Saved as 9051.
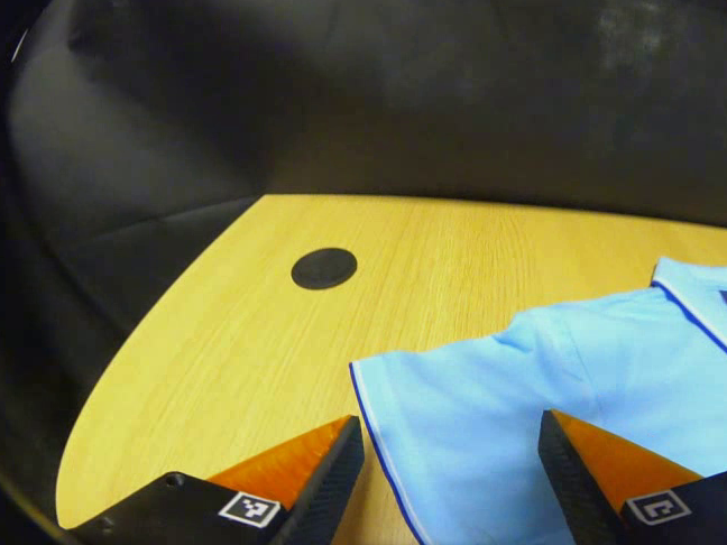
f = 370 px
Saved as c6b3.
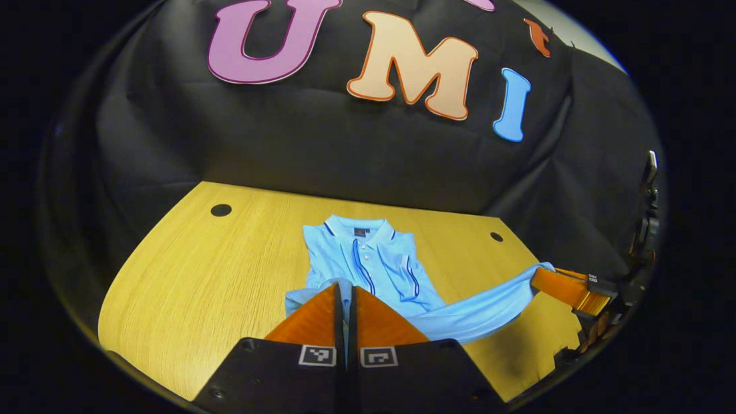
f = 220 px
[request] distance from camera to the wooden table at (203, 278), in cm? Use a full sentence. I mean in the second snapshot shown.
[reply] The distance from the camera to the wooden table at (203, 278) is 26.1 centimeters.
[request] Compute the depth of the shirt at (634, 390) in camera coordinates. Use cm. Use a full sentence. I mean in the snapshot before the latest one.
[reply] The shirt at (634, 390) lies at roughly 14.1 centimeters from the camera.
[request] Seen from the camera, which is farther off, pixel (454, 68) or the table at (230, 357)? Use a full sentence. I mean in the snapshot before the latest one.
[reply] Checking pixel (454, 68) against the table at (230, 357), the farther from the camera turns out to be pixel (454, 68).
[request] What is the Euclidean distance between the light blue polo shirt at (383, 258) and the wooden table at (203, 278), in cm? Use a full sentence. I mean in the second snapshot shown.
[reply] From the light blue polo shirt at (383, 258) to the wooden table at (203, 278) it is 34.1 centimeters.
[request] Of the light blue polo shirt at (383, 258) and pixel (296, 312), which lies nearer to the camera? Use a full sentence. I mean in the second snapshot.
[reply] Measured from the camera, the closer of the light blue polo shirt at (383, 258) and pixel (296, 312) is pixel (296, 312).
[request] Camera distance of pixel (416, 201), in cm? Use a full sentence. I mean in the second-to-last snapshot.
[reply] The distance from the camera to pixel (416, 201) is 35.1 centimeters.
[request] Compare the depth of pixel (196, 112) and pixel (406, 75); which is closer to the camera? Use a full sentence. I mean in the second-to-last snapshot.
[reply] Comparing how far pixel (196, 112) and pixel (406, 75) are from the camera, the nearer is pixel (406, 75).
